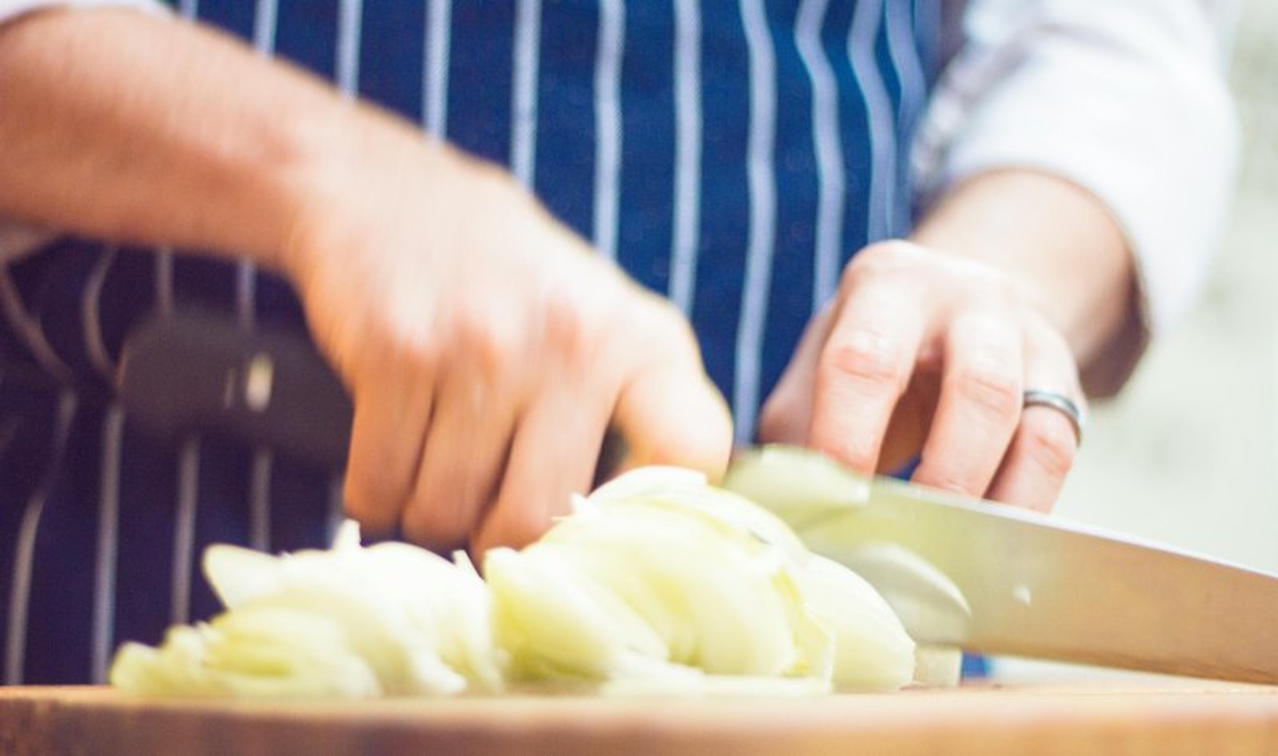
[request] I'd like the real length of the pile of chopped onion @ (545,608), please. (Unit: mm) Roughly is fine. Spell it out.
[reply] one hundred eighty millimetres
